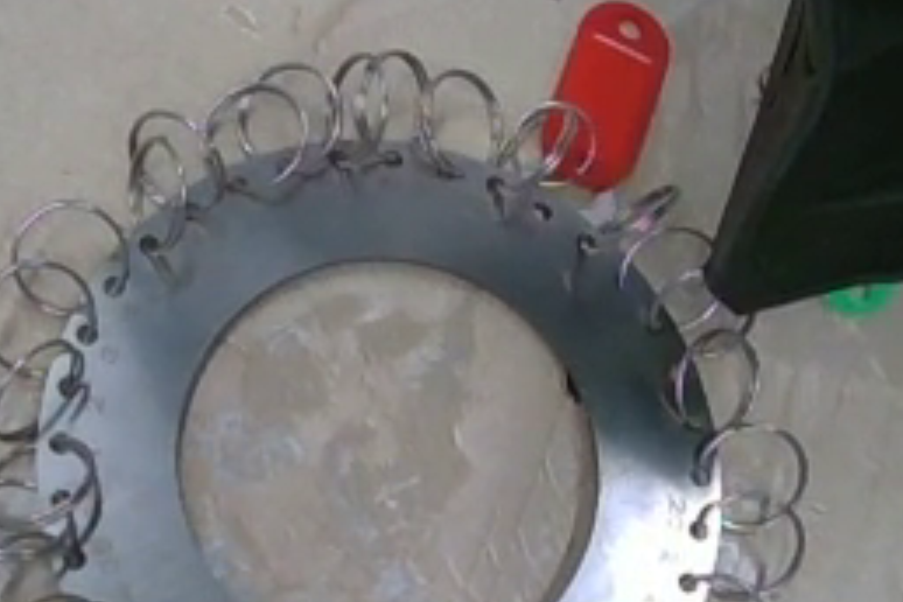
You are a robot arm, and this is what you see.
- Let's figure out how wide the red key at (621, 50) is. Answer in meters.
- 0.021m.
